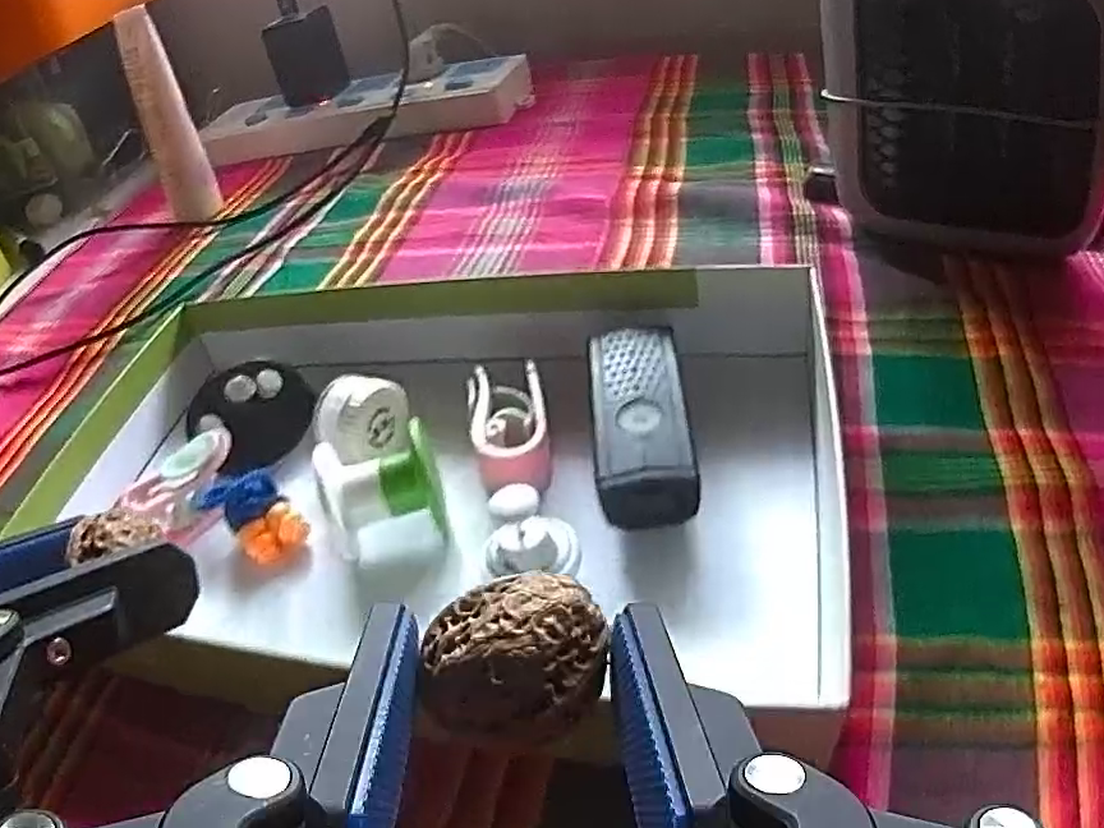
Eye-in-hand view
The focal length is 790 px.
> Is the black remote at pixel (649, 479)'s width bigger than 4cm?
No.
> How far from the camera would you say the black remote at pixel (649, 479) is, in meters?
0.195m.
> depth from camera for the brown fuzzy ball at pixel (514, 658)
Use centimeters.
11.0cm.
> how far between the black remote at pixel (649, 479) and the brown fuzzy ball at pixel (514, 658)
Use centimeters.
9.4cm.
